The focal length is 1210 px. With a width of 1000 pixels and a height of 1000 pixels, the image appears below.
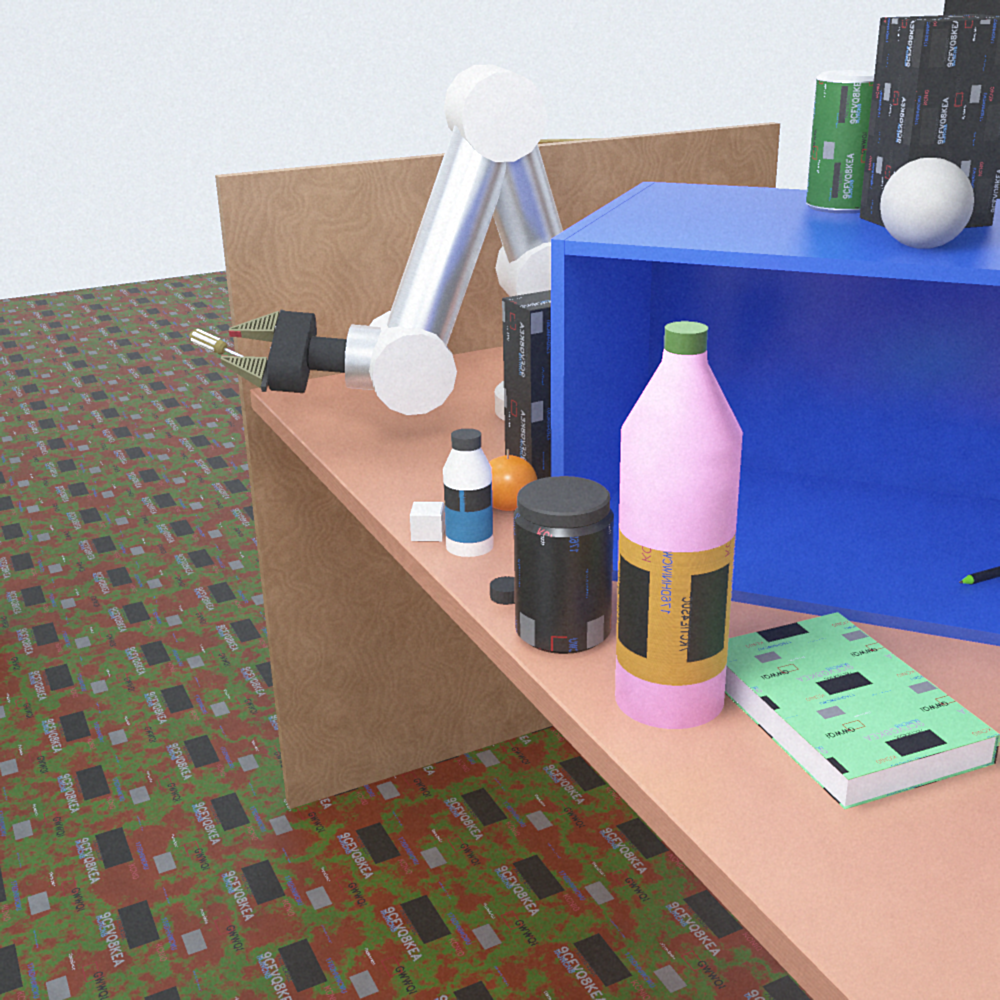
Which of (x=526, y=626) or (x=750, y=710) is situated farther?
(x=526, y=626)

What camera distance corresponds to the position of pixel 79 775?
209.8cm

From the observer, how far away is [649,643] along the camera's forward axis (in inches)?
36.28

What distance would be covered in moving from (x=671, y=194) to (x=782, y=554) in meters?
0.383

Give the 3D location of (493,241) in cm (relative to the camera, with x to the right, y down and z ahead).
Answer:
(-1.0, -38.3, 179.6)

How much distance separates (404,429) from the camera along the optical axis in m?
1.551

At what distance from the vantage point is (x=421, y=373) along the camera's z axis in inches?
55.78

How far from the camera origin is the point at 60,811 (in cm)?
201.1

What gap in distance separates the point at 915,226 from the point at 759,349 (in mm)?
370

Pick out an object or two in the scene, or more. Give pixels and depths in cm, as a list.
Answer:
- can [839,140]: 110.5 cm
- screwdriver [210,342]: 145.6 cm

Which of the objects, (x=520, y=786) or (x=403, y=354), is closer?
(x=403, y=354)

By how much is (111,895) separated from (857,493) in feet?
4.124

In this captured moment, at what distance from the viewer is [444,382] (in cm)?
142.8

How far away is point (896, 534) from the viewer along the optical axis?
4.010 feet

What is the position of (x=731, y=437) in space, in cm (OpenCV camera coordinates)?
(16.5, -4.5, 86.4)

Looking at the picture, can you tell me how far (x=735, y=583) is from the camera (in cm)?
113.5

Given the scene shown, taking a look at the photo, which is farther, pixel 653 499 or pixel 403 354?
pixel 403 354

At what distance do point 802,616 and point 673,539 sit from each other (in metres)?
0.278
